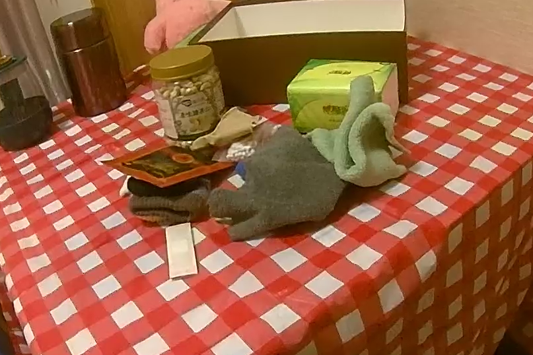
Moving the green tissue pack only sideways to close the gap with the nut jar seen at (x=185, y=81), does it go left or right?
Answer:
left
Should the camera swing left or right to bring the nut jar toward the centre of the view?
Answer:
left
